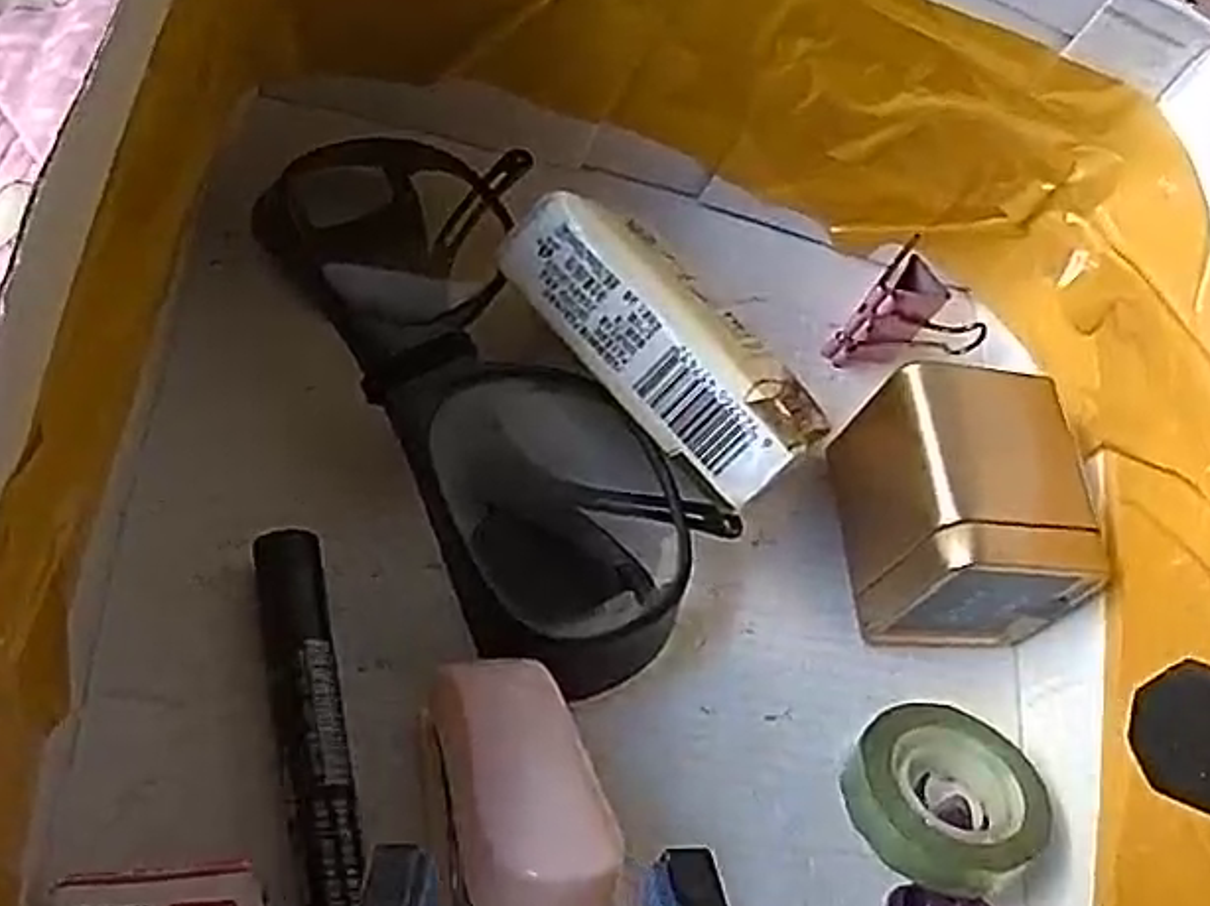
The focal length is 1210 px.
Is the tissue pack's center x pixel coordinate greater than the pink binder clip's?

No.

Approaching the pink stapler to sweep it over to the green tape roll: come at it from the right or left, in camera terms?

Left.

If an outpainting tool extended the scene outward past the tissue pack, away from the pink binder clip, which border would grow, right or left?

Left.

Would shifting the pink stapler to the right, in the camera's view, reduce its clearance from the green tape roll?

Yes.

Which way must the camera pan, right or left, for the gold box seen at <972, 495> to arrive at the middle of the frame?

Right.

